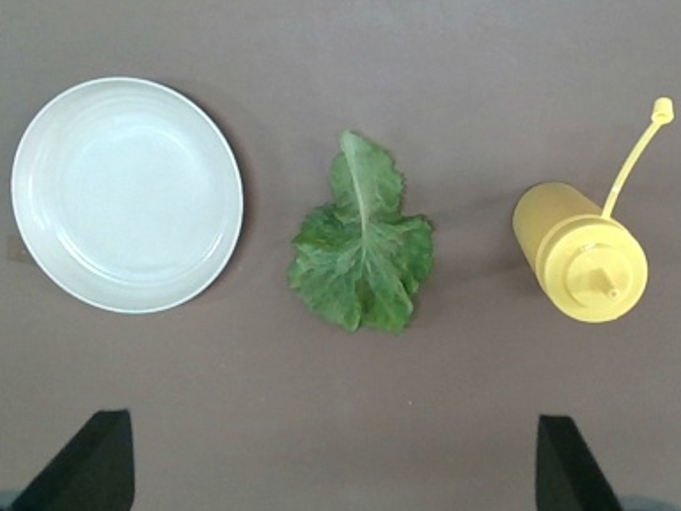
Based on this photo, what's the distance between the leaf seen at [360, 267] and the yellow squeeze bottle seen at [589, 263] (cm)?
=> About 22.0 cm.
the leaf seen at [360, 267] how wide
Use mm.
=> About 110 mm.
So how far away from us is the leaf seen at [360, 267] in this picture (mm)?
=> About 568 mm.
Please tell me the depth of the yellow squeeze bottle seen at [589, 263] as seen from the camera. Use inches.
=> About 15.7 in.
